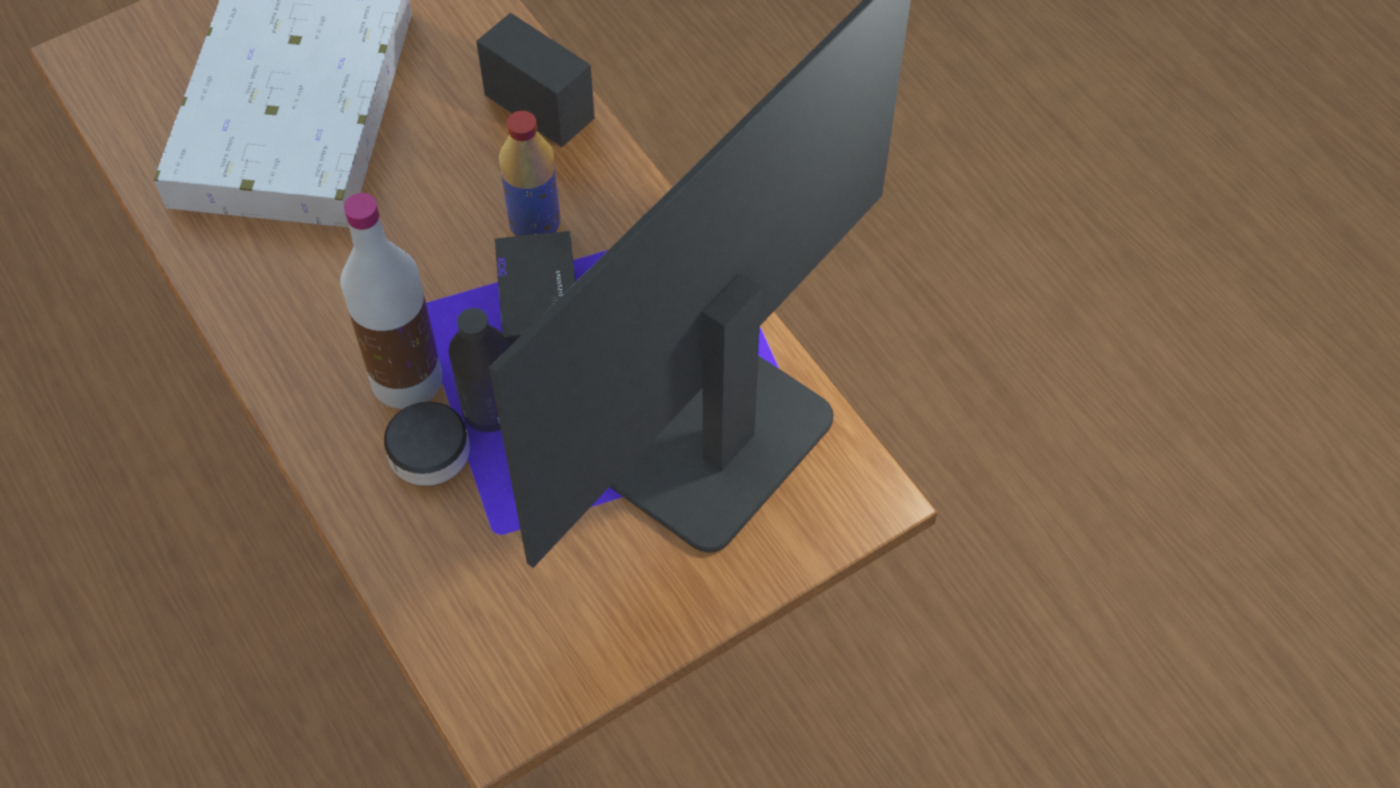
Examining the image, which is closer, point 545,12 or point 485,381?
point 485,381

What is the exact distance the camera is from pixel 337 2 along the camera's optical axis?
2.08 m

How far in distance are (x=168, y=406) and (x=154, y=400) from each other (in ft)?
0.08

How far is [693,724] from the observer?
2.41 m

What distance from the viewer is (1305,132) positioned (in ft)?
9.68

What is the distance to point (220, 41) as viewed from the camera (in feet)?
6.72

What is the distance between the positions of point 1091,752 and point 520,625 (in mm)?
1007

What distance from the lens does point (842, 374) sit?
2702 millimetres

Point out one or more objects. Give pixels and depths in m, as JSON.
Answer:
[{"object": "bottle", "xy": [388, 311], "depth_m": 1.696}]

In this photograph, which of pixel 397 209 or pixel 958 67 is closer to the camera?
pixel 397 209

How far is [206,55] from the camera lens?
203.6cm

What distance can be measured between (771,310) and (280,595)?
1.09m

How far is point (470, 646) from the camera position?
1.71m

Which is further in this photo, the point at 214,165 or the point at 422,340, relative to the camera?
the point at 214,165

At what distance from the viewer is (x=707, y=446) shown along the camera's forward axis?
70.00 inches

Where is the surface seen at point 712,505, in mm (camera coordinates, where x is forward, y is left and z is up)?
(1780, -13, -113)

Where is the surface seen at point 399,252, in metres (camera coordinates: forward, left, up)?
(1.688, 0.289, 0.136)

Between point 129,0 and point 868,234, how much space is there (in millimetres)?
1381
